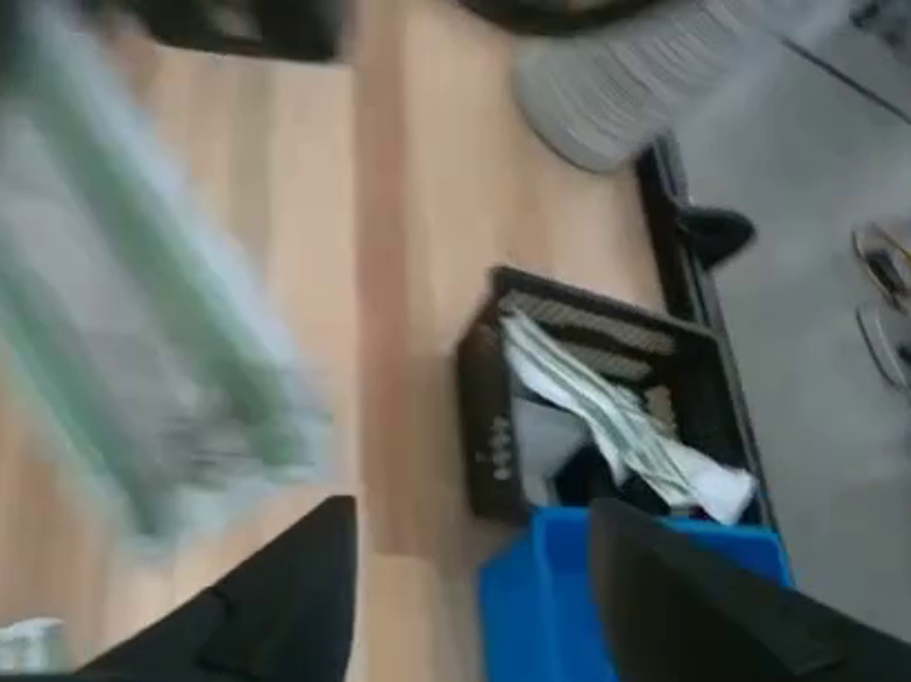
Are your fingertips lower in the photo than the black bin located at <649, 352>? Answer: yes
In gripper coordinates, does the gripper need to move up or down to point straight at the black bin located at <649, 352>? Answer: down
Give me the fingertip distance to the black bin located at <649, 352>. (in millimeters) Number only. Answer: 306
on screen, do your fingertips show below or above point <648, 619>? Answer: above
